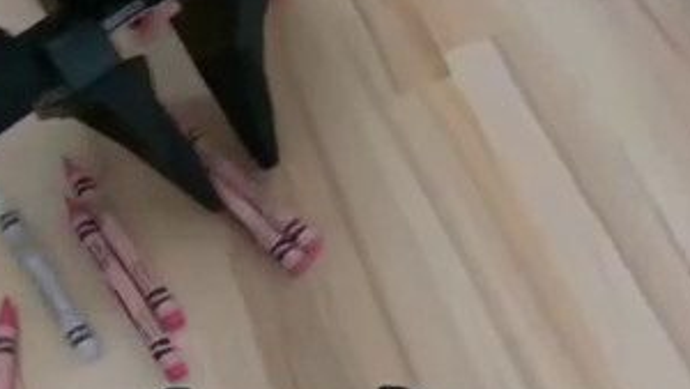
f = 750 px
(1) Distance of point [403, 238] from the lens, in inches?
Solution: Maybe 12.1 in.
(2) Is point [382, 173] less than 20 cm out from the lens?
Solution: no
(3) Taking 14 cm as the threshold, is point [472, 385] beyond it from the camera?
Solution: yes
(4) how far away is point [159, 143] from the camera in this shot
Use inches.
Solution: That's 10.7 in.
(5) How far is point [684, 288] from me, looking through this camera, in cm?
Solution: It's roughly 30.4 cm from the lens.
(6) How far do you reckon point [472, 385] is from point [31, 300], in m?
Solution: My estimate is 0.175 m.
